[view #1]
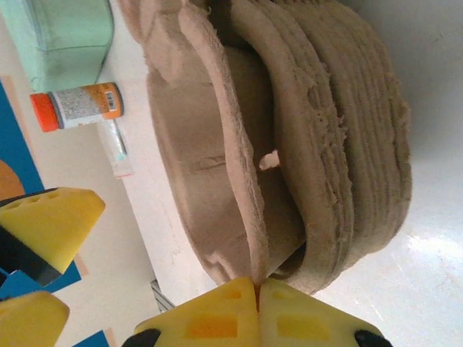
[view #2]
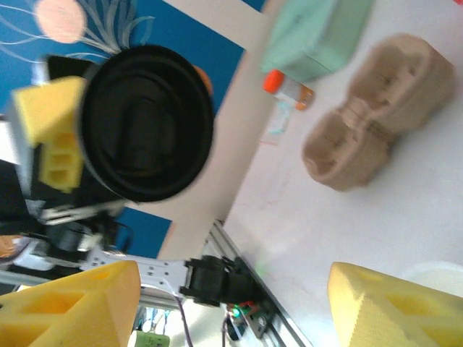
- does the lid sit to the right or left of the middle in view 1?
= left
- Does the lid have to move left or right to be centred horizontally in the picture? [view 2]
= right
